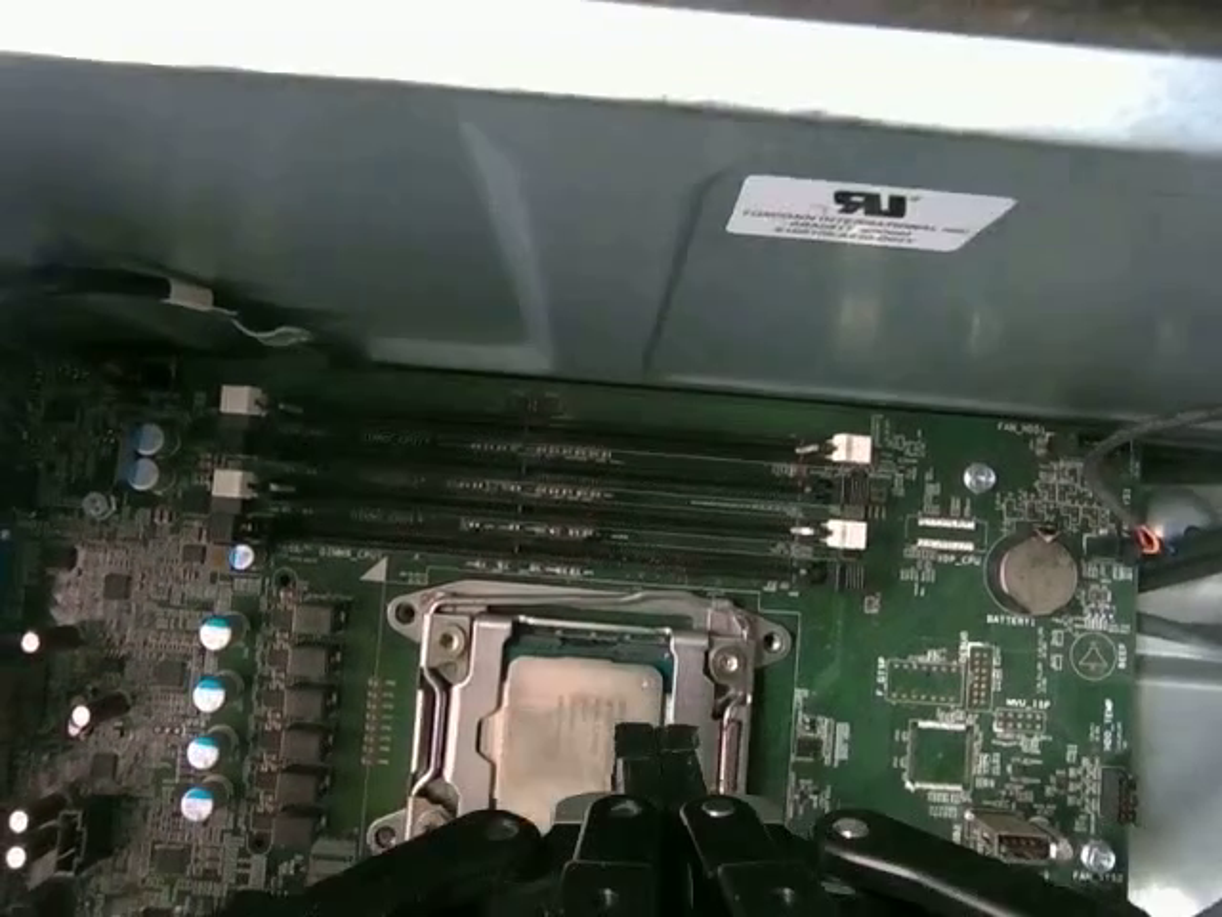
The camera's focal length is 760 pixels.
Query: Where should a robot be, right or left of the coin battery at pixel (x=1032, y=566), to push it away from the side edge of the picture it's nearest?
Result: right
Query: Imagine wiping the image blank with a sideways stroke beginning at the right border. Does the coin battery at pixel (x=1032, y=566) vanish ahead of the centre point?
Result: yes
